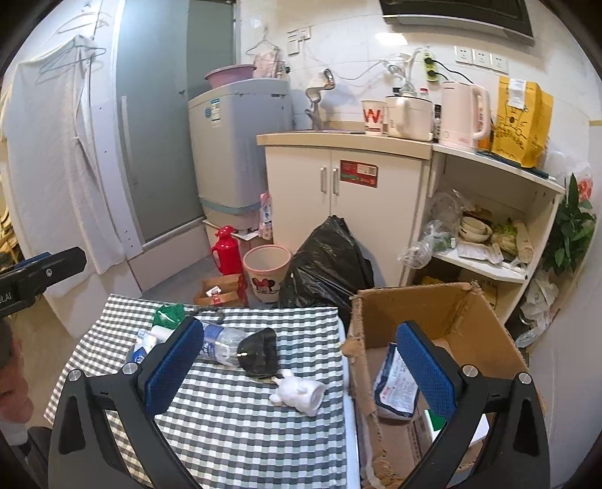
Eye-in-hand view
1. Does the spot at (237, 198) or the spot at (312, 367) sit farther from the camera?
spot at (237, 198)
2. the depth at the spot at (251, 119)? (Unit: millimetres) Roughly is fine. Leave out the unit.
958
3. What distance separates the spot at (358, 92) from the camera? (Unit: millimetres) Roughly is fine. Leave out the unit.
948
